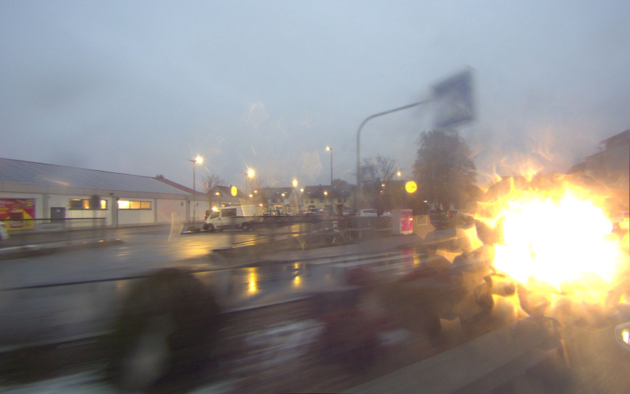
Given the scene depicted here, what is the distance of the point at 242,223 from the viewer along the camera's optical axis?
1126 cm

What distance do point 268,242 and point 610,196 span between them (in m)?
45.2

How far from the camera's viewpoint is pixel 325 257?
10.1 meters

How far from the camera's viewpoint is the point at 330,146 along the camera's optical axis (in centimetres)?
2527

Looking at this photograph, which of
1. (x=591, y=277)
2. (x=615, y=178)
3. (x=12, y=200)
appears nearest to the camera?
(x=591, y=277)

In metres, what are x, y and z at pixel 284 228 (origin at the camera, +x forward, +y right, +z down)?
(15.14, -1.54, 1.29)

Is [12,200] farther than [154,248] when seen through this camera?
Yes

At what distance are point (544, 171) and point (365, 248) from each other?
6.32m

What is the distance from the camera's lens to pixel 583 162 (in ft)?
146

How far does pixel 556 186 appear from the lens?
883 cm

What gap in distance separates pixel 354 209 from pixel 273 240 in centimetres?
425

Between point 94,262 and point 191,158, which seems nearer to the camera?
point 94,262

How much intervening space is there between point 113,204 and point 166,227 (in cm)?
878

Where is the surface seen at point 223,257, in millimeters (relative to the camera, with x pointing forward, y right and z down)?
(9823, -2856, 1686)

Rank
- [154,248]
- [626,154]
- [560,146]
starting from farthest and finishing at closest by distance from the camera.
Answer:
[626,154] > [154,248] > [560,146]

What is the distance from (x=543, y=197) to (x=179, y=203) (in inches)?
1738

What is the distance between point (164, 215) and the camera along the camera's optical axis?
4226cm

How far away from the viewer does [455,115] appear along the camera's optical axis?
5.05 metres

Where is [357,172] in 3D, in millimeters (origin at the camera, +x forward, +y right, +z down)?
(15355, 1905, -1204)

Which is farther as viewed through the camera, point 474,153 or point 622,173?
point 622,173

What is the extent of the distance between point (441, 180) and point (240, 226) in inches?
292

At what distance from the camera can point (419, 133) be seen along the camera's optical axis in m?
5.49

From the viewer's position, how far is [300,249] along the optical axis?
40.1 ft
